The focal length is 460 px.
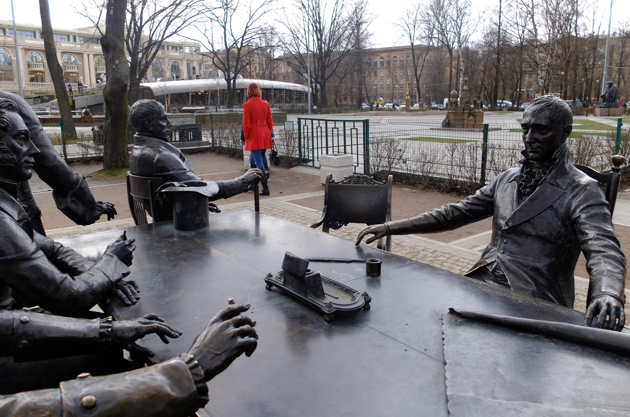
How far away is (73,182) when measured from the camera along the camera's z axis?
3168 mm

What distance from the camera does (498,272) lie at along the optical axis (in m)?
2.62

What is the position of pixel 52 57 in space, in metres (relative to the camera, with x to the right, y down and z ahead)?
(-7.96, -4.57, 14.08)

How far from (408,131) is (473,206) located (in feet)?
28.8

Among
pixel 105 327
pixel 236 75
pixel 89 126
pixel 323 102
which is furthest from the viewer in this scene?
pixel 323 102

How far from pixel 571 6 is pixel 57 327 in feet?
111

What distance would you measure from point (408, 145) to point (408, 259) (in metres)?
8.22

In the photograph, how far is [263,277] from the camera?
8.16 feet

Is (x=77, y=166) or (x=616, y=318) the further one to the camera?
(x=77, y=166)

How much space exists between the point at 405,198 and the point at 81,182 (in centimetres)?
646

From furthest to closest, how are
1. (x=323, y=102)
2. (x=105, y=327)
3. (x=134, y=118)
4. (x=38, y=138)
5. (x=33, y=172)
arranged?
(x=323, y=102), (x=33, y=172), (x=134, y=118), (x=38, y=138), (x=105, y=327)

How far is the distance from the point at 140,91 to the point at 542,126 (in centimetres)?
3838

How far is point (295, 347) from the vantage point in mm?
1737

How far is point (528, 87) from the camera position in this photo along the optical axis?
64.8m

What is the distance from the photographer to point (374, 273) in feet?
8.05

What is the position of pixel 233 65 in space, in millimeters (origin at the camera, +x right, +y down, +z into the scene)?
(-7432, -13003, 42188)

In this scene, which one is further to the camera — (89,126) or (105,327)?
(89,126)

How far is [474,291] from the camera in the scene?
2191mm

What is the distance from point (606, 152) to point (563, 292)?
8.10m

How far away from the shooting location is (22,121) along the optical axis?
1989 millimetres

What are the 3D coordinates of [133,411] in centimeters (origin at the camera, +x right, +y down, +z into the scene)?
(-45, 50, 114)

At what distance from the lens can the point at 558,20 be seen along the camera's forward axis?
26469 mm

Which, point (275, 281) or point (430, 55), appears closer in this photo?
point (275, 281)
